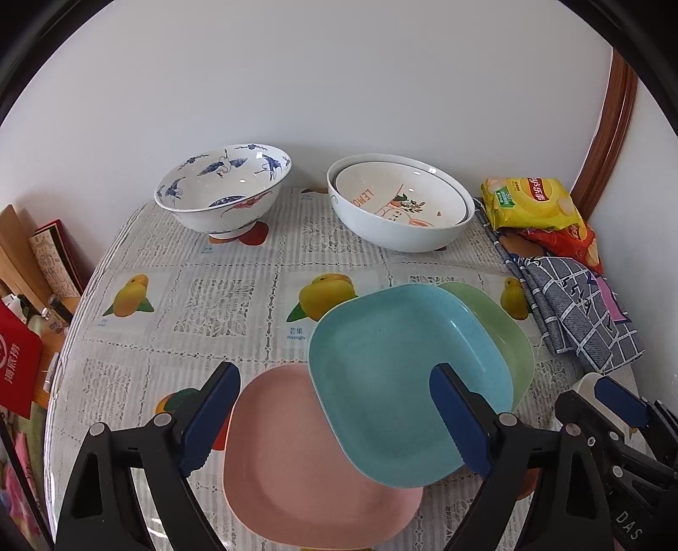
How far away from the viewer does point 524,349 sit?
=> 21.7 cm.
quick check: point 378,126 or point 382,338 closer to cam?
=> Point 382,338.
I need the actual distance from point 293,97 to point 115,260, not the on-screen one.
=> 36.3 cm.
Less than 20 cm between the lens and point 115,260?
=> No.
Depth reading at point 486,290?
=> 29.0 cm.
